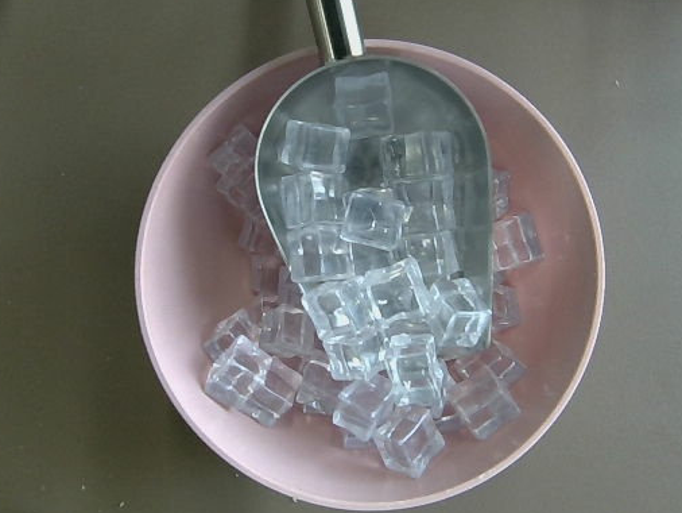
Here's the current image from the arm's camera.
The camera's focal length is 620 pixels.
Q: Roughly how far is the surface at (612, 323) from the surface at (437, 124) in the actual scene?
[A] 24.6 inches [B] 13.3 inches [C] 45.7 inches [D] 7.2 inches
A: D
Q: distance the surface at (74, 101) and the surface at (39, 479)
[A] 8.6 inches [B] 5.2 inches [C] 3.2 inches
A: A
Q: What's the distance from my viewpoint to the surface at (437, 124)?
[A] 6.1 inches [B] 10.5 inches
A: B
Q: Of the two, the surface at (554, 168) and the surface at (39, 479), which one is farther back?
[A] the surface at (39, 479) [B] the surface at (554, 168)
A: A
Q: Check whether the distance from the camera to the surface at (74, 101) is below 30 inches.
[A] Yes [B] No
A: A
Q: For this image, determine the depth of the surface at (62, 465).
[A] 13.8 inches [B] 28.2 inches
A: A
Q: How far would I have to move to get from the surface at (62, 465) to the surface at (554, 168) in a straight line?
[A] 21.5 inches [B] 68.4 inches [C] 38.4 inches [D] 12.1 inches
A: D
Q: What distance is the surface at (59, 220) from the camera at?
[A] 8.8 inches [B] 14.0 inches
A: B
